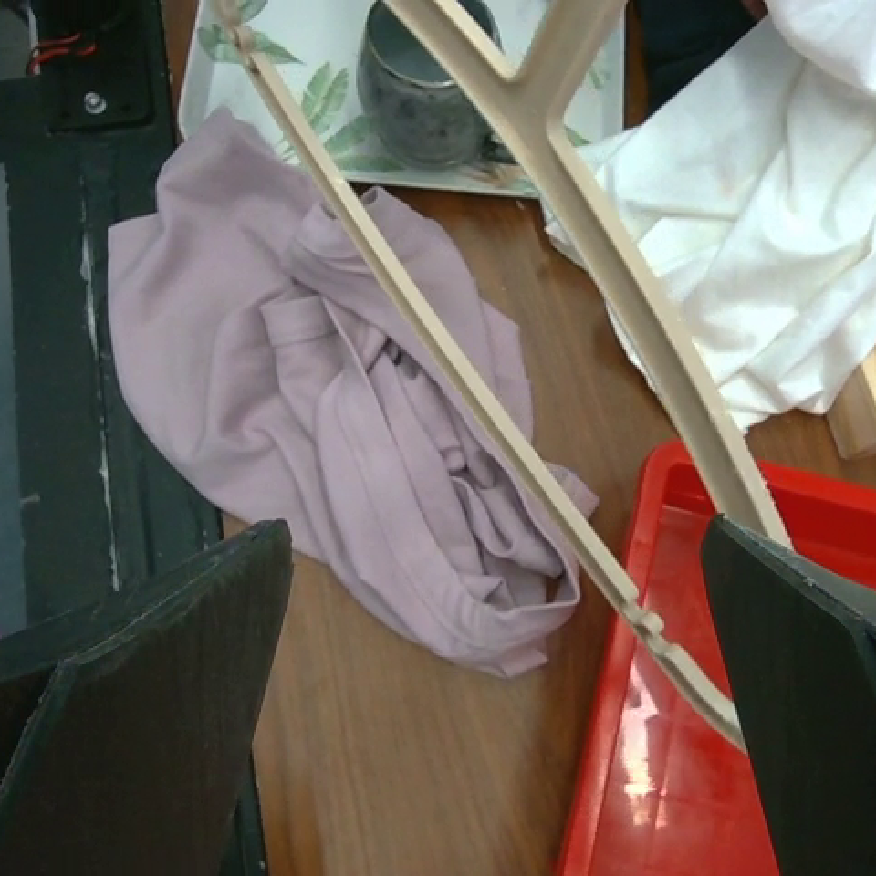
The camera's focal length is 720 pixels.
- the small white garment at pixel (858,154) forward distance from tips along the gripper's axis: 314 mm
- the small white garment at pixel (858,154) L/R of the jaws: right
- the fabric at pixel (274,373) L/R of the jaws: left
